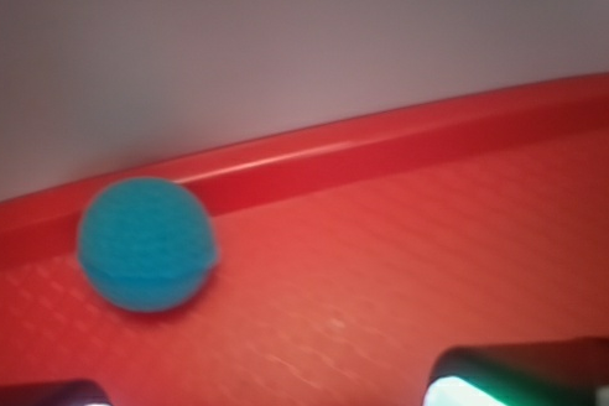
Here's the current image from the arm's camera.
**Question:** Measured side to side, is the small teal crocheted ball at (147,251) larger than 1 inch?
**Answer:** yes

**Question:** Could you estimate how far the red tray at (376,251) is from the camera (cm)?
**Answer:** It's roughly 15 centimetres from the lens.

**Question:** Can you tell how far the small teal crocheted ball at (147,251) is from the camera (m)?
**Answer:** The depth is 0.13 metres.

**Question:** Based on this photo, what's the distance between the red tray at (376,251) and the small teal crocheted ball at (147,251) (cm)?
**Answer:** About 8 centimetres, straight-line.

